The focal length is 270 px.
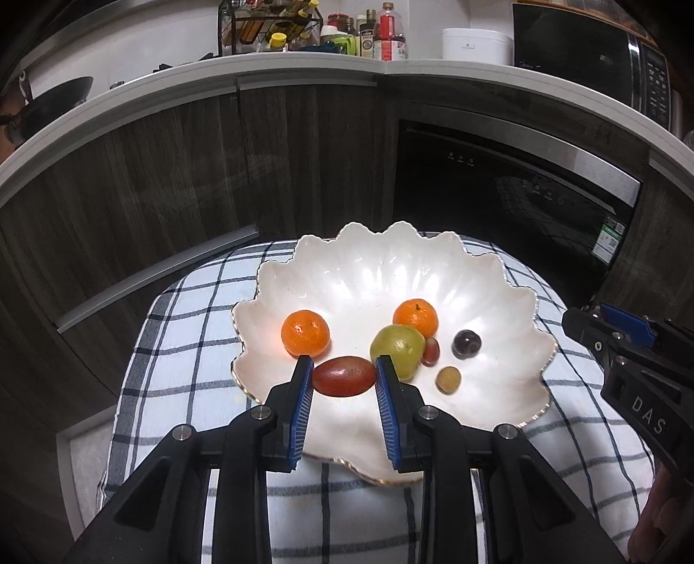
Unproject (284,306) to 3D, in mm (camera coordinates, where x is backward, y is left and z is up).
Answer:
(-267, 59, -11)

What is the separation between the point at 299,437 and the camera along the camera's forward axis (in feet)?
0.255

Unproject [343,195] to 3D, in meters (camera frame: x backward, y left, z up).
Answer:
(-0.684, -0.003, 0.273)

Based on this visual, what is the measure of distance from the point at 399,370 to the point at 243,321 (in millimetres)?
136

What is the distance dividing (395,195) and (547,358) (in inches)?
25.82

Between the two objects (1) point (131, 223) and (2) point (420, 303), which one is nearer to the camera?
(2) point (420, 303)

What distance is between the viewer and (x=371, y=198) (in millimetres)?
744

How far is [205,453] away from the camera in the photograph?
6.4cm

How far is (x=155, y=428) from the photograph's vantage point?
183 mm

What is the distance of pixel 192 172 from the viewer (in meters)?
0.424

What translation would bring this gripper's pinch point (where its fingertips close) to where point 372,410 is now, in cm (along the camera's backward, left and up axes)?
(-7.9, -2.6, -6.2)

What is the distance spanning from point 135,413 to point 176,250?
40.4 centimetres

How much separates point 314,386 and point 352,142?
648 mm

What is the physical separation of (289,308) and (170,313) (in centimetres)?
17.4

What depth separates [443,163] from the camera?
541mm

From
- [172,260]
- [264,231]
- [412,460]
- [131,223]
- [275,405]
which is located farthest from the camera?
[264,231]

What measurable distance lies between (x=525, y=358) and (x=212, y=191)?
0.586 metres

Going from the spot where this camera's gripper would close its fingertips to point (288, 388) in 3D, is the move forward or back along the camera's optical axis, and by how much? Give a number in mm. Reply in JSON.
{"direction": "back", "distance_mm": 35}

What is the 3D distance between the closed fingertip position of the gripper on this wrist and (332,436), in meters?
0.082

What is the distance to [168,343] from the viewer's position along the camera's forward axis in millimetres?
261

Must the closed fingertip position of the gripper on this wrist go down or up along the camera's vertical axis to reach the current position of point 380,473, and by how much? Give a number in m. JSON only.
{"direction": "down", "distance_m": 0.065}

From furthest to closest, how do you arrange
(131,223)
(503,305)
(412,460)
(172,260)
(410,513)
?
(172,260), (131,223), (503,305), (410,513), (412,460)

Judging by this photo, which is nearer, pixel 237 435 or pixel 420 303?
pixel 237 435

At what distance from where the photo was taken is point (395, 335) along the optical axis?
21.2 centimetres

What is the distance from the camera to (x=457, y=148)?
491mm

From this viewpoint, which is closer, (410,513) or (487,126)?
(410,513)

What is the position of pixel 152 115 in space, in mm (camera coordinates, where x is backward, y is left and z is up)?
(-303, 344, 327)
